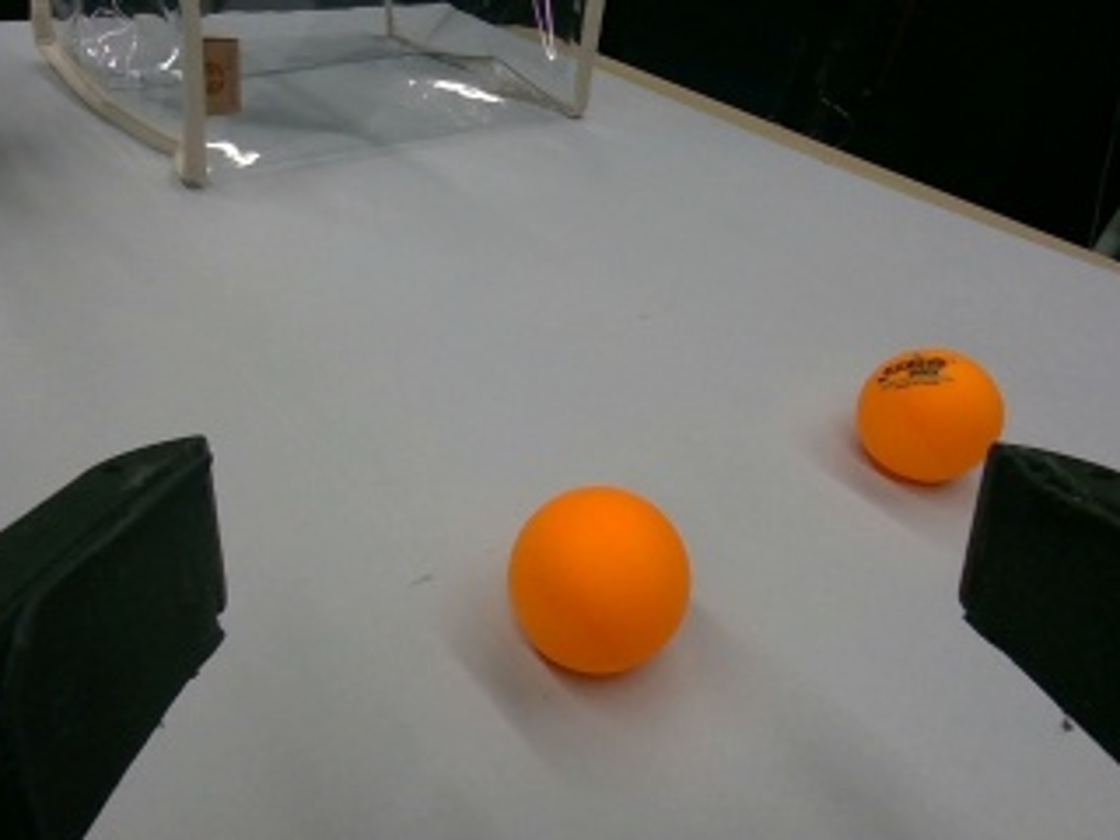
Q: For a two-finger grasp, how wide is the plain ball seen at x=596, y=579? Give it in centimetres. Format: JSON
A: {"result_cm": 3.9}
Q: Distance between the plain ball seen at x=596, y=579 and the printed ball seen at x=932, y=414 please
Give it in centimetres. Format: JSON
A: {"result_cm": 12.2}
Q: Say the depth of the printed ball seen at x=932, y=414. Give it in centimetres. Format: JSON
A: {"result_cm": 21.3}
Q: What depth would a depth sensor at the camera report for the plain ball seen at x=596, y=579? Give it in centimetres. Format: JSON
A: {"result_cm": 15.3}
